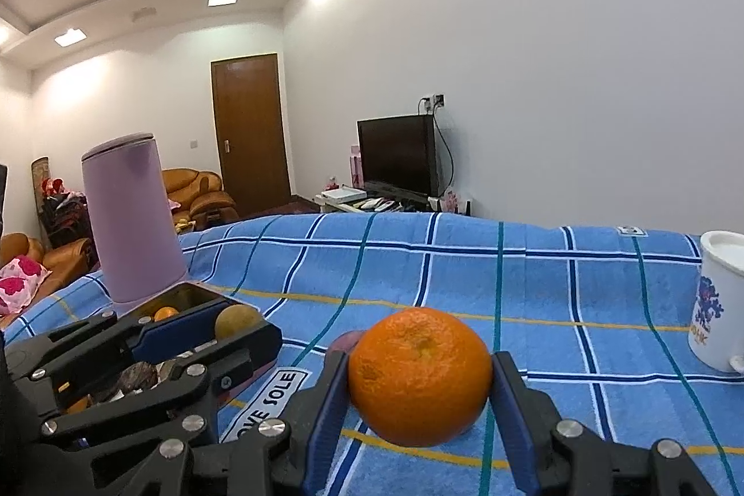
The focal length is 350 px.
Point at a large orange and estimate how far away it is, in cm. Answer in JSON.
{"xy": [421, 372], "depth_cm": 9.7}
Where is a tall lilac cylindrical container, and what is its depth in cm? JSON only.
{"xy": [138, 249], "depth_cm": 35.6}
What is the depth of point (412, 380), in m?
0.096
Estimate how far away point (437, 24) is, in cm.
157.3
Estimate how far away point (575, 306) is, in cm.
32.0
